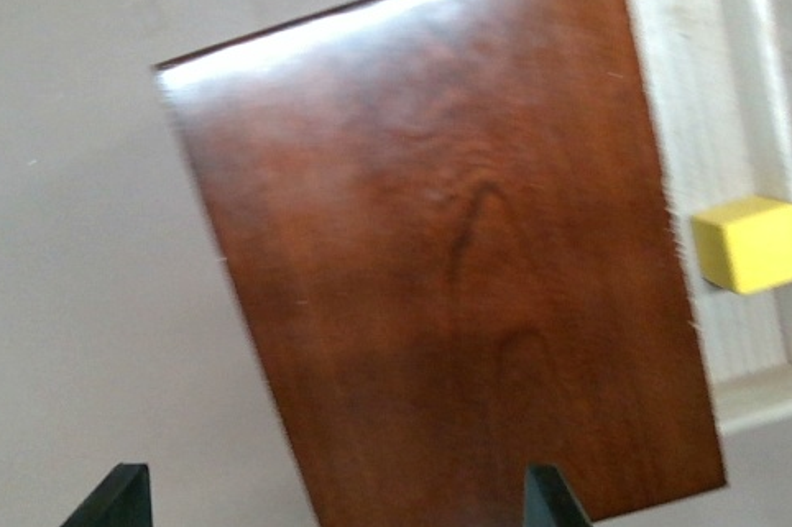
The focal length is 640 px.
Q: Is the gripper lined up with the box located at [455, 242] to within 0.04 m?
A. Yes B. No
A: B. No
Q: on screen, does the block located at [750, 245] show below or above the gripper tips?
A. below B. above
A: B. above
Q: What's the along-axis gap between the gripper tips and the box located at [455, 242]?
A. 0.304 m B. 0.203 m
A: B. 0.203 m
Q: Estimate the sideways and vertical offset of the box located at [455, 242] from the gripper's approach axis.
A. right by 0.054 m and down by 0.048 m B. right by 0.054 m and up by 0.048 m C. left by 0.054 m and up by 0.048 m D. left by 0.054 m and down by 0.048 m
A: B. right by 0.054 m and up by 0.048 m
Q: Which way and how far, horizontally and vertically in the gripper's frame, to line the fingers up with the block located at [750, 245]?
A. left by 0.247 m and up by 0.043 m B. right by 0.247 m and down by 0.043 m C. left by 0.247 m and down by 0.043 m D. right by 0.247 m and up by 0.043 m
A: D. right by 0.247 m and up by 0.043 m
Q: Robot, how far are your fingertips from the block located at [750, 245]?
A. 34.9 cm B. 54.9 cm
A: A. 34.9 cm
